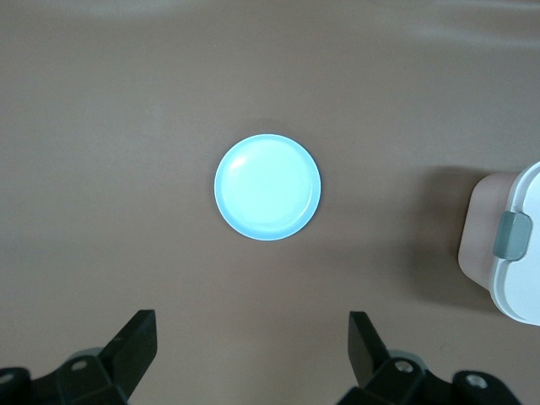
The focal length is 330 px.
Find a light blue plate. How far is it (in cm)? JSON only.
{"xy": [267, 186], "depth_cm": 58.4}
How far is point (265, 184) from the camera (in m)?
0.583
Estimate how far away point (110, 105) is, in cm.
57.5
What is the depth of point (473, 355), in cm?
61.7
